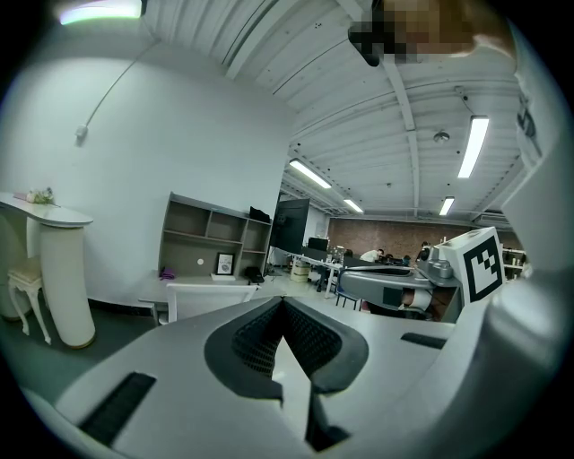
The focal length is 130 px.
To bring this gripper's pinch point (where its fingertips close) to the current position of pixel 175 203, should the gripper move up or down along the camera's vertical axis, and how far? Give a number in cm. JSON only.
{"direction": "up", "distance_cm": 24.5}

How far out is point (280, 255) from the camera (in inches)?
197.28

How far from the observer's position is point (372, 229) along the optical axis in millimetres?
4911

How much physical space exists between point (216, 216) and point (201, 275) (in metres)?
0.52

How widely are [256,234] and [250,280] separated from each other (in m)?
0.45

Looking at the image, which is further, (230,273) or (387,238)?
(387,238)

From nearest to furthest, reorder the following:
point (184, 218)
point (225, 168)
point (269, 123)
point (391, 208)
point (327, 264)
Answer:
1. point (184, 218)
2. point (225, 168)
3. point (269, 123)
4. point (327, 264)
5. point (391, 208)

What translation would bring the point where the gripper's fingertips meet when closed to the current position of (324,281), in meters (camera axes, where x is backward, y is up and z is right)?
(-3.350, -1.362, 1.058)

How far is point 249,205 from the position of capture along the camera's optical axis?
4.189ft

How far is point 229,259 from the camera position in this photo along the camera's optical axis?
1170mm

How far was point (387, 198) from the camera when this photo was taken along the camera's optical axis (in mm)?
3504

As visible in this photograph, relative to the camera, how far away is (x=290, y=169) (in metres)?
3.19

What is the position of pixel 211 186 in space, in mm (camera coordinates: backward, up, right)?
(-1028, 360, -616)

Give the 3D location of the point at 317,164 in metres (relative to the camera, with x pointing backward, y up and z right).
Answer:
(-2.892, 1.481, 0.759)

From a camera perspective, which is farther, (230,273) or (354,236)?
(354,236)

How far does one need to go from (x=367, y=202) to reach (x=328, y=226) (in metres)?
2.05

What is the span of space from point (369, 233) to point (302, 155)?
4208 millimetres

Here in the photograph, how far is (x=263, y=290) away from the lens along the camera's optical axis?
1.05 m

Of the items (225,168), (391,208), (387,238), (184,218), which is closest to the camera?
(184,218)

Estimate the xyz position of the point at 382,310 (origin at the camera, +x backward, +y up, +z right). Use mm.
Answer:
(-121, -94, 111)

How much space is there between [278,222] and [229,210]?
0.88 meters

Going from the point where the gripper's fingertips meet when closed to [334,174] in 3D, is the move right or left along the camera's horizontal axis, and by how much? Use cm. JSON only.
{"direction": "right", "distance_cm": 122.2}

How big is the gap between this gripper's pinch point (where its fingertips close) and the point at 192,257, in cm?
116.0

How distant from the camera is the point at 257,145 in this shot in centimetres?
125.8

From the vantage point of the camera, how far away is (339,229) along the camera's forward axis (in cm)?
575.2

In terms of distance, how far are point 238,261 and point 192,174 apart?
82.6 cm

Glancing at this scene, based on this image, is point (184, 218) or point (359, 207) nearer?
point (184, 218)
